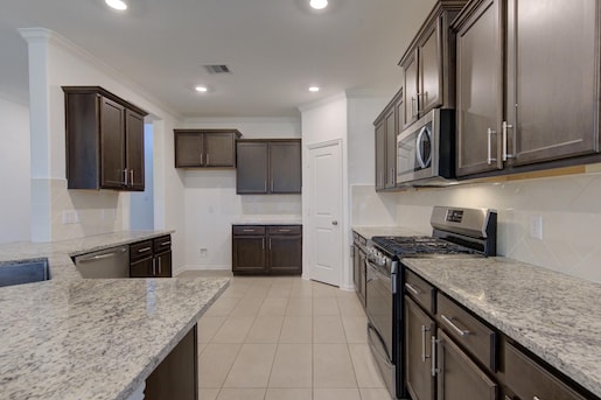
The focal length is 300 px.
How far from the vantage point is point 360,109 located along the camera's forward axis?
414 centimetres

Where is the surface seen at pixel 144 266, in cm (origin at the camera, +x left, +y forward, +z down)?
(164, 315, 70)

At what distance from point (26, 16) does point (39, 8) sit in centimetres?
22

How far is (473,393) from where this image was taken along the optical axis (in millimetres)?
1048

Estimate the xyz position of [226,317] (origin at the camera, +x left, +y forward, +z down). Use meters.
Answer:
(0.80, 3.27, 1.30)

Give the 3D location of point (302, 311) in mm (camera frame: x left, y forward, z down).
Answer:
(-34, 3374, 1284)

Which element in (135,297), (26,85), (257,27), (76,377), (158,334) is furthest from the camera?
(26,85)

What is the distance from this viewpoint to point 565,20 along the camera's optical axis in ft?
3.26

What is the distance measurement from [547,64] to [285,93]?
11.4 ft

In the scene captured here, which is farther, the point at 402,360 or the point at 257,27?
the point at 257,27

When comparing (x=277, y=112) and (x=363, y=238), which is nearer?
(x=363, y=238)

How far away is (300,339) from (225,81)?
313cm

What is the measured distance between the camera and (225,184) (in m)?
5.45

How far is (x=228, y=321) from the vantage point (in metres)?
3.18

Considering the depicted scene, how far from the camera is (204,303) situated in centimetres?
102

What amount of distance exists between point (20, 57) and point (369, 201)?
14.3ft

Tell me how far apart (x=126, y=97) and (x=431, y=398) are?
4.32 m

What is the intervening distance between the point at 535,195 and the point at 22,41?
439 centimetres

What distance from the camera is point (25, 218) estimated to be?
4.76 meters

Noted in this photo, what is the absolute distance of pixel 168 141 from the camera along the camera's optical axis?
494cm

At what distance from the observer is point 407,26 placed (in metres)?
2.57

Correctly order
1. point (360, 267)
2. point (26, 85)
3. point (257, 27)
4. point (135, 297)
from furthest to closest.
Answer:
point (26, 85), point (360, 267), point (257, 27), point (135, 297)

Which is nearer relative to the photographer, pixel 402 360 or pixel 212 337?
pixel 402 360
